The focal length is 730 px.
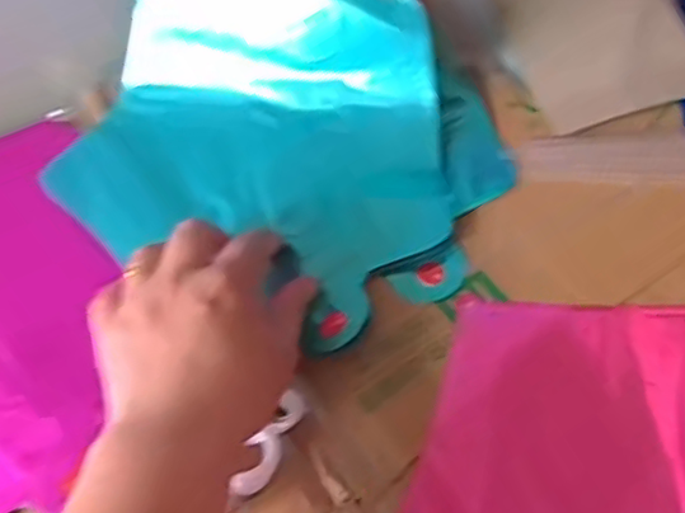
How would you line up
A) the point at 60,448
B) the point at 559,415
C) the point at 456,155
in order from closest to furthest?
the point at 559,415 → the point at 60,448 → the point at 456,155

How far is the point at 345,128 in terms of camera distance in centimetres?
46.1

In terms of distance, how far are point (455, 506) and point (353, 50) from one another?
0.27 metres

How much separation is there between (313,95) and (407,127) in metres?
0.06

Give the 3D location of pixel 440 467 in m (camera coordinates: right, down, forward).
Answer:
(0.049, 0.103, 0.349)

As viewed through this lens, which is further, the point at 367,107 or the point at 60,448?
the point at 367,107

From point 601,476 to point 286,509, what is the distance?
0.15 metres

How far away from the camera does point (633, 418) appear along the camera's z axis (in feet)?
1.10

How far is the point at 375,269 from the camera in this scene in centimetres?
41.0

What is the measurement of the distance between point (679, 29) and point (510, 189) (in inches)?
6.81

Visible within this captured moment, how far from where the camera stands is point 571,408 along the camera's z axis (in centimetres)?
34.3

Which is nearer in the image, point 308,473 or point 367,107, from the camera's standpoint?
point 308,473

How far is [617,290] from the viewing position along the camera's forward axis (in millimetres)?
386

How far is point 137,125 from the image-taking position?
492 mm

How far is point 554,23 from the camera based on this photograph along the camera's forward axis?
0.48 meters

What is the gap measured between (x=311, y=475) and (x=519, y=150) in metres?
0.22

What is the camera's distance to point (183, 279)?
0.36 m

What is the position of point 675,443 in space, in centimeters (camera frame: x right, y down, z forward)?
(16.3, 9.3, 32.8)

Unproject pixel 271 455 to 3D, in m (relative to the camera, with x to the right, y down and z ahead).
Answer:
(-0.030, 0.095, 0.364)

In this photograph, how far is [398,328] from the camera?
39.3 cm

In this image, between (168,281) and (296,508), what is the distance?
122 millimetres

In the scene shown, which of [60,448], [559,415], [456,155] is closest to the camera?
[559,415]
